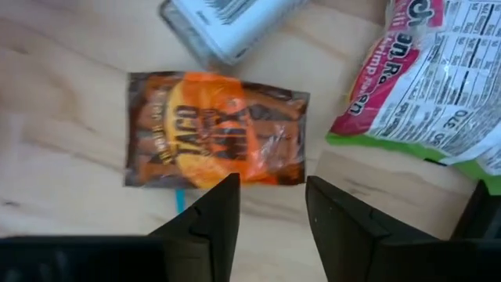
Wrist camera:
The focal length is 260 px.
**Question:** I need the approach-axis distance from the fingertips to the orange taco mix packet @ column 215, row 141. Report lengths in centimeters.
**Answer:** 5.3 cm

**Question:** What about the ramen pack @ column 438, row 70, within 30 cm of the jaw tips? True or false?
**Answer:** True

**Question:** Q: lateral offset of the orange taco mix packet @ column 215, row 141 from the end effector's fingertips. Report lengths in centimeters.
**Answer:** 3.3 cm left

